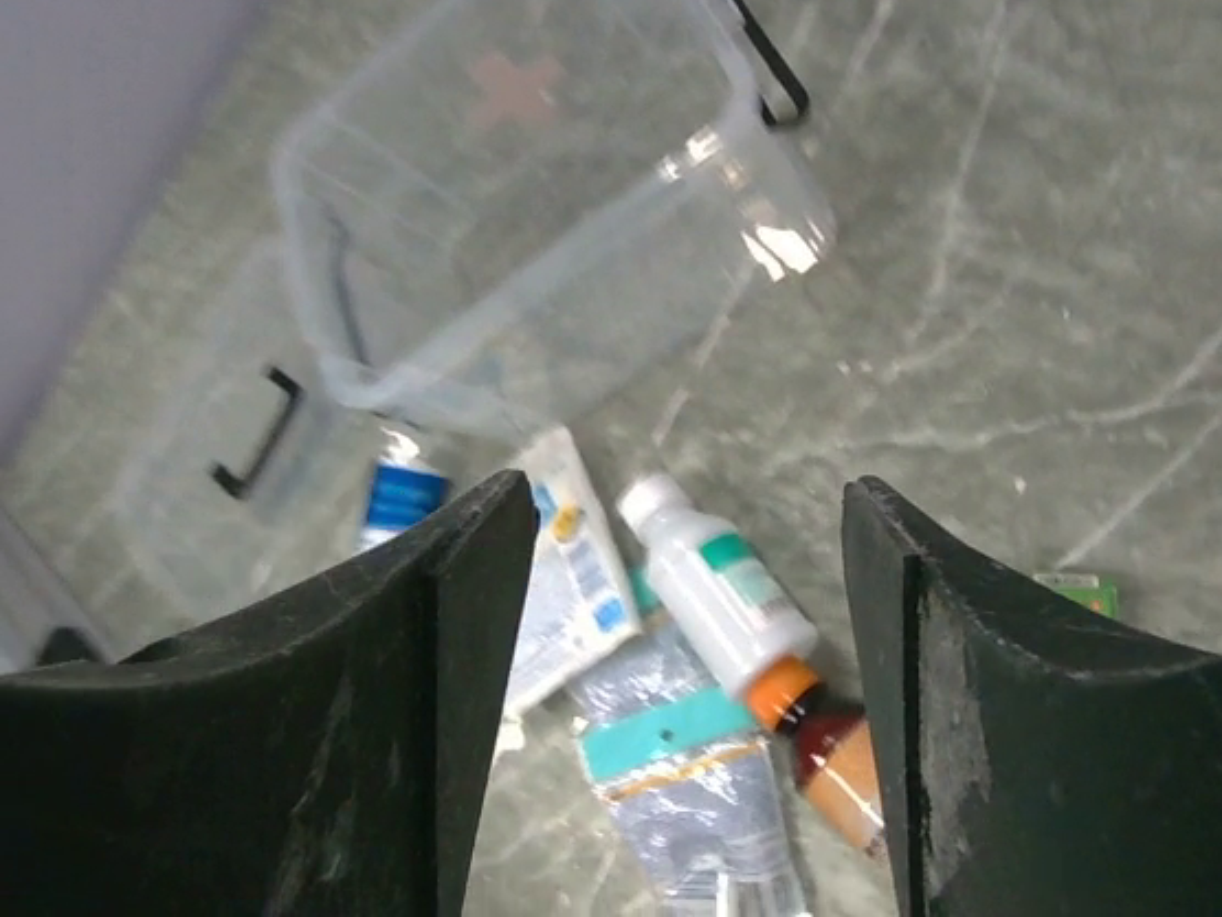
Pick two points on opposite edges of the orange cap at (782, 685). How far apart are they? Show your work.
Actual size ≈ 2.8 cm
Edges: (754, 715), (804, 663)
Apparent size = √((804 − 754)² + (715 − 663)²) = 72 px
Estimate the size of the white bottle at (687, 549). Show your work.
Actual size ≈ 9.9 cm
Edges: (636, 481), (772, 662)
Apparent size = √((772 − 636)² + (662 − 481)²) = 226 px
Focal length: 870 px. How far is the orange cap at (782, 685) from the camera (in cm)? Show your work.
Depth = focal length × actual size ÷ apparent size = 870 × 2.8 ÷ 72 = 33.8 cm
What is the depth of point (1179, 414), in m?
0.33
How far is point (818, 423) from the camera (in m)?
0.40
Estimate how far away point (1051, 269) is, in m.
0.37
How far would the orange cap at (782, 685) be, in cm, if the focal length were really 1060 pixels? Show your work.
Depth = focal length × actual size ÷ apparent size = 1060 × 2.8 ÷ 72 = 41.2 cm
